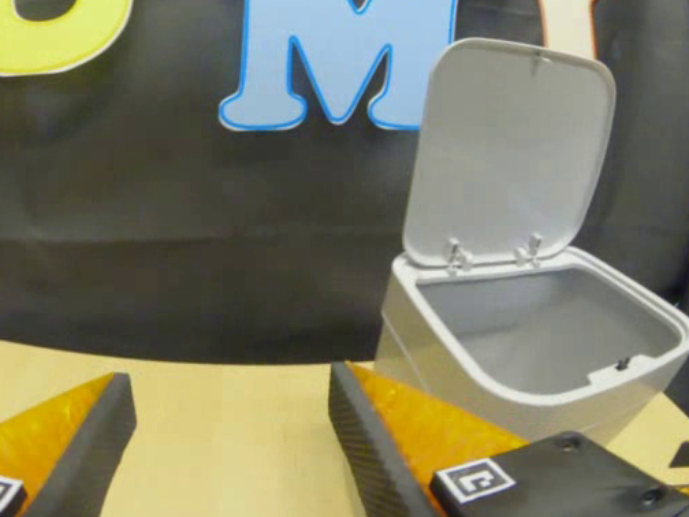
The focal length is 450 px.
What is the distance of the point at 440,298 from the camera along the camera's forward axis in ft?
1.217

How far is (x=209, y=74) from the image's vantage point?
1.659 feet

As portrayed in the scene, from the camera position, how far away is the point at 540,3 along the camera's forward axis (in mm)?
563

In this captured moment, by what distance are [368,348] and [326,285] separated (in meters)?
0.158

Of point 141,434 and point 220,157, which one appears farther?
point 220,157

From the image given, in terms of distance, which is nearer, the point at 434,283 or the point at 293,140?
the point at 434,283

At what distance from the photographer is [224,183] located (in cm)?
56.7

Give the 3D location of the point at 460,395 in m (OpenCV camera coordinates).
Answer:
(0.071, 0.091, 0.239)

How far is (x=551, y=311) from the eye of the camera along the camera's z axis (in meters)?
0.418

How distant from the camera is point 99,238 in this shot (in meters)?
0.546

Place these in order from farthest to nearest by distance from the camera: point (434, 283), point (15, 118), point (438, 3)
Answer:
point (438, 3), point (15, 118), point (434, 283)

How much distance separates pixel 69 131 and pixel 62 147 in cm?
2.6

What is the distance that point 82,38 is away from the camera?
1.394 ft

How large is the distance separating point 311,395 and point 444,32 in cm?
61.6

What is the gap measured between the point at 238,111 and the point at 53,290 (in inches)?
16.34

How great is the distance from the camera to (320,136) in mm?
576

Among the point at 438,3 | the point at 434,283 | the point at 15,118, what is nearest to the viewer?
the point at 434,283

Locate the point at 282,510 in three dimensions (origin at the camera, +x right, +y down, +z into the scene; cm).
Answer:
(-4.0, 30.2, 38.7)

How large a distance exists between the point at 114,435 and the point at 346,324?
23.11 inches

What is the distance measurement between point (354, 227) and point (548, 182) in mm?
321

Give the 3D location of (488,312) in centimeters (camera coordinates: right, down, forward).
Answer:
(13.9, 6.1, 40.2)

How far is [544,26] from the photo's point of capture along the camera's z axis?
1.889 ft

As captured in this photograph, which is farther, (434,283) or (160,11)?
(160,11)
